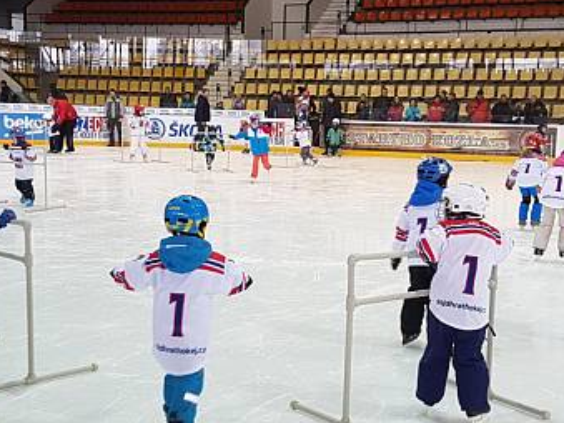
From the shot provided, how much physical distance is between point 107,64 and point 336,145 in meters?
8.64

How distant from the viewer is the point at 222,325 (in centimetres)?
586

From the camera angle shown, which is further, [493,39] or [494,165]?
[493,39]

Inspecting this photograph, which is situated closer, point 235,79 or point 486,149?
point 486,149

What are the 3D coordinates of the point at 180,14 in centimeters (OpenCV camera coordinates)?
(-320, -622, 2988)

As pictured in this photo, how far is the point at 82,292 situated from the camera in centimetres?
667

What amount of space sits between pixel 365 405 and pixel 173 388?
1116mm

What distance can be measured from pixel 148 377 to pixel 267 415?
2.60 feet

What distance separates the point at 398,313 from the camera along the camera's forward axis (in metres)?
6.44

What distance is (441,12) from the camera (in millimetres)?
25562

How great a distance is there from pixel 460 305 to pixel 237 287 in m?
1.05

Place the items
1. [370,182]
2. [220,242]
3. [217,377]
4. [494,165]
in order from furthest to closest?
[494,165]
[370,182]
[220,242]
[217,377]

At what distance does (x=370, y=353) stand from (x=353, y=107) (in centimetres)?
1781

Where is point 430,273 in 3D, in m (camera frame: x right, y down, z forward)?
(0.85, 0.36, 5.48)

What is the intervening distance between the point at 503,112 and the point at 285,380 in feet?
55.2

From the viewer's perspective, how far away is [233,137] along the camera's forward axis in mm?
22278

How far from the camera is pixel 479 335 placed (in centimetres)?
419

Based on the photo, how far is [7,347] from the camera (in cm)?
528

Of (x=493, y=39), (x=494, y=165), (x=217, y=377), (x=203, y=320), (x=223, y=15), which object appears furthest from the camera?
(x=223, y=15)

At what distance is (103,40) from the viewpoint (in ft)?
88.8

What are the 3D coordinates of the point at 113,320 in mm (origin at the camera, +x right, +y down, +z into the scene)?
(-1046, 678, 5900)

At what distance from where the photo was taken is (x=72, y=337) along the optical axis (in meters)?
5.49

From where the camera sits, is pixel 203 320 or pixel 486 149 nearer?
pixel 203 320
